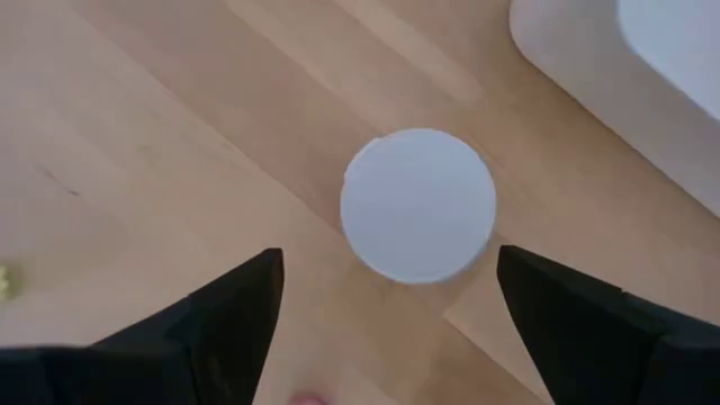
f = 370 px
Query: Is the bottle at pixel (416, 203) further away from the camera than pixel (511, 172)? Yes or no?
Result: No.
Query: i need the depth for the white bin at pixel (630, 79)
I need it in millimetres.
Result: Approximately 117 mm.
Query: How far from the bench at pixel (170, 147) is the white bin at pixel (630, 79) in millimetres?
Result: Approximately 192 mm.
